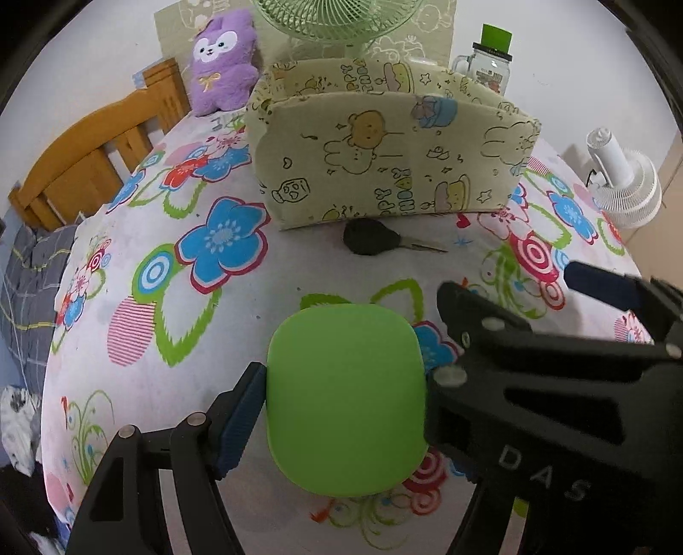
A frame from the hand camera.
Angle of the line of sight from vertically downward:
33°
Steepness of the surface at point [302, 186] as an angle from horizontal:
88°
